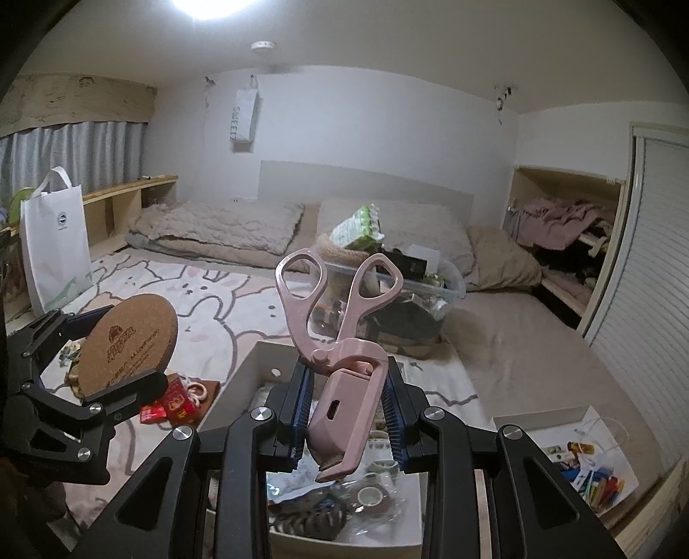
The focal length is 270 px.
Could you estimate how far the spot at pixel (452, 281) is from the camera?
=> 24.2 inches
Depth comparison between the spot at pixel (490, 445) and the spot at pixel (486, 127): which is farther?
=> The spot at pixel (486, 127)
Can you measure the spot at pixel (452, 281) to the spot at pixel (191, 234)?
=> 39.6 inches
Tell me the distance between the camera and the spot at pixel (134, 390).
=> 3.8 inches
